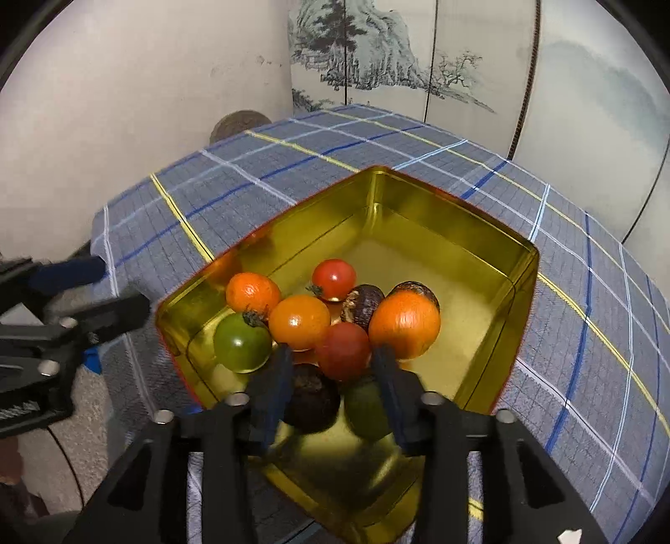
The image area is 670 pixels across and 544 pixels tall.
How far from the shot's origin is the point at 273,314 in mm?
153

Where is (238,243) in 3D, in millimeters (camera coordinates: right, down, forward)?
(-62, -27, 162)

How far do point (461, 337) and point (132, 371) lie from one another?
0.256 m

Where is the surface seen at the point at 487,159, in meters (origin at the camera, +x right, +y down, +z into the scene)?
(0.301, -0.242, 0.391)

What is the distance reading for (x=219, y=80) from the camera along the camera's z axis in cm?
107.7

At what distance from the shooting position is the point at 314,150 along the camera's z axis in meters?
0.371

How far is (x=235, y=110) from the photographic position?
1285 millimetres

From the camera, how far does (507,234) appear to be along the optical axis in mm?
179

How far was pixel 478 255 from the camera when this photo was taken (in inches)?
8.42

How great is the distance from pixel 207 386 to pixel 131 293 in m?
0.082

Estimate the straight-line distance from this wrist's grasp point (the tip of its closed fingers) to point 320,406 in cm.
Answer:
2.9

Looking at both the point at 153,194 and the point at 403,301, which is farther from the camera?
the point at 153,194

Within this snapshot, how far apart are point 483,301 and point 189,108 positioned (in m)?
1.689

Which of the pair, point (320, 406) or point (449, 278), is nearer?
point (320, 406)

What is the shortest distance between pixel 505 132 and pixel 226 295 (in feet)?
3.031

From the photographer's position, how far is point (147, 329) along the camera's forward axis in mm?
173

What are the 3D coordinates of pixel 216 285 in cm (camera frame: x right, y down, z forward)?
(-7.9, 0.1, 16.3)

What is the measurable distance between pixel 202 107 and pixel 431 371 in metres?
1.714

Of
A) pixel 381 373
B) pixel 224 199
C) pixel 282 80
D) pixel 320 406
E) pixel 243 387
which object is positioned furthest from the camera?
pixel 282 80

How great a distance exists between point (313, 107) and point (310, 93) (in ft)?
0.332

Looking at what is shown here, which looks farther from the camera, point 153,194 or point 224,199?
point 153,194

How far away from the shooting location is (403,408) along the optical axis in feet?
0.239

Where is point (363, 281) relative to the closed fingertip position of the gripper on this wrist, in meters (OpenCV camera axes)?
(0.023, -0.038, 0.073)

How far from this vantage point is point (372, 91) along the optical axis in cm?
102.1

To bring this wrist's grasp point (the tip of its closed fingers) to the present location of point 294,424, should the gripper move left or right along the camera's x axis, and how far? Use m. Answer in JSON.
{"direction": "left", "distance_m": 0.022}

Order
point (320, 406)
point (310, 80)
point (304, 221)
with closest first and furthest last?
point (320, 406) → point (304, 221) → point (310, 80)

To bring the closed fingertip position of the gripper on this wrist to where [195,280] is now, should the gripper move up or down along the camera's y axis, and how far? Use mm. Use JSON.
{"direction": "up", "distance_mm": 38}
